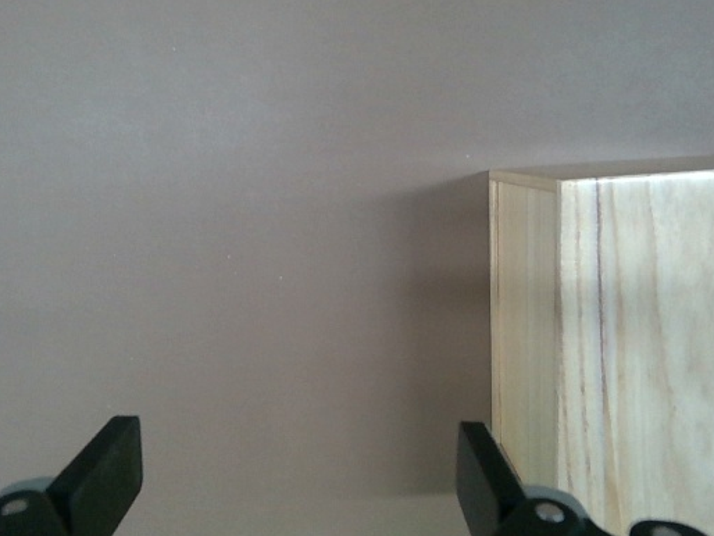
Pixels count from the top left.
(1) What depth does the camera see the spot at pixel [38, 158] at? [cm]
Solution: 59.6
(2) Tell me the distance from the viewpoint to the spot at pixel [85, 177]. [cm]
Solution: 60.3
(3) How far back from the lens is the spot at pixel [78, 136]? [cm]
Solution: 59.3
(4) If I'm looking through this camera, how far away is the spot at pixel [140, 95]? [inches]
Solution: 23.1
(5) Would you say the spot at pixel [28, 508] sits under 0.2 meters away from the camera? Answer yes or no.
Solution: yes
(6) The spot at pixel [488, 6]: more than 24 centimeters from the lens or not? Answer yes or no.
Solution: yes
